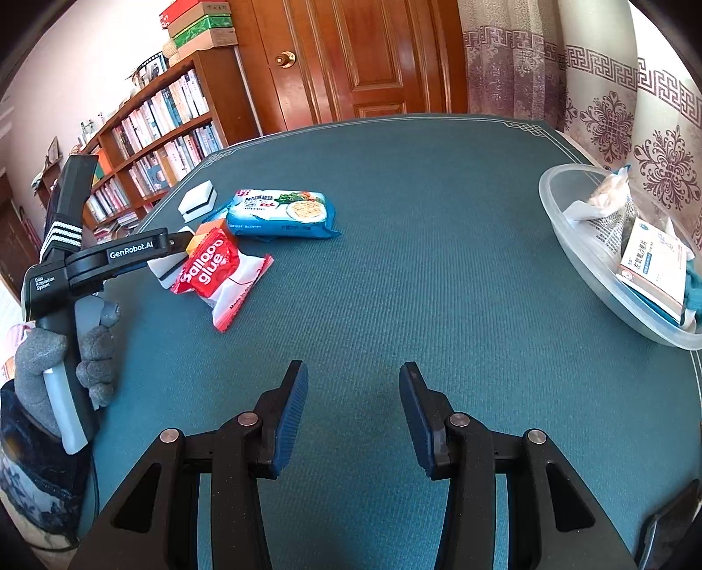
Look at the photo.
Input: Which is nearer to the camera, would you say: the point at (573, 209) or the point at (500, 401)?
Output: The point at (500, 401)
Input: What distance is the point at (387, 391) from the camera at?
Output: 136 mm
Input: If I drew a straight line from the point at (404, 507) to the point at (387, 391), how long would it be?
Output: 63 mm
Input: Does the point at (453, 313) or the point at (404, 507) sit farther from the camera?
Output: The point at (453, 313)
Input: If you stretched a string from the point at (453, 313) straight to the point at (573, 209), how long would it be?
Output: 131 mm
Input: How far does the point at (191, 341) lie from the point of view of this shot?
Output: 182 mm
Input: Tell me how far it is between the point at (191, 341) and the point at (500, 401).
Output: 213 mm
